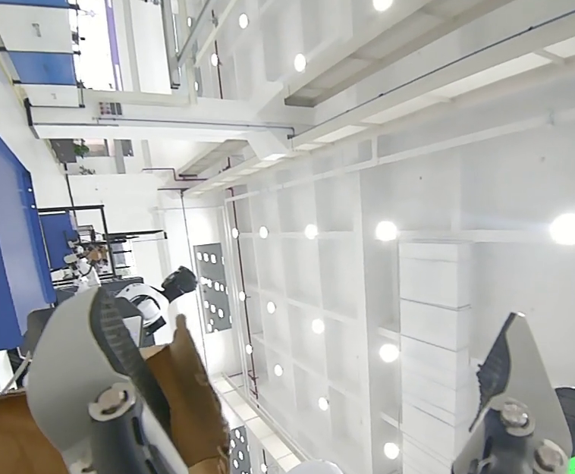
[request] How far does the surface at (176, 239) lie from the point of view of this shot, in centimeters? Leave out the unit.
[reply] 727.6
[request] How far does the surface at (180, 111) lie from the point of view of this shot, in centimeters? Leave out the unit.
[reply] 623.5
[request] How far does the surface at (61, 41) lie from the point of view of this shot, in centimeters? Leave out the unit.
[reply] 481.6
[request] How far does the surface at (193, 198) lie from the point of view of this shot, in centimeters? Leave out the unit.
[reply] 749.9
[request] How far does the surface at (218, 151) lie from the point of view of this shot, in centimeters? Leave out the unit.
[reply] 759.4
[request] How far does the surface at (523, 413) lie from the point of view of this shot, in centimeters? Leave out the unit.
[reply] 7.3
